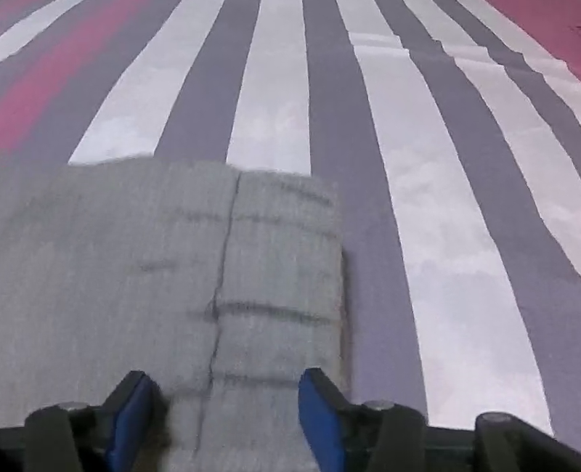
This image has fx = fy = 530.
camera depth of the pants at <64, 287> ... 0.183 metres.
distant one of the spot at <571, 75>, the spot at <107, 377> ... The spot at <571, 75>.
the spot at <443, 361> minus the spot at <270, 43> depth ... -0.300 metres.
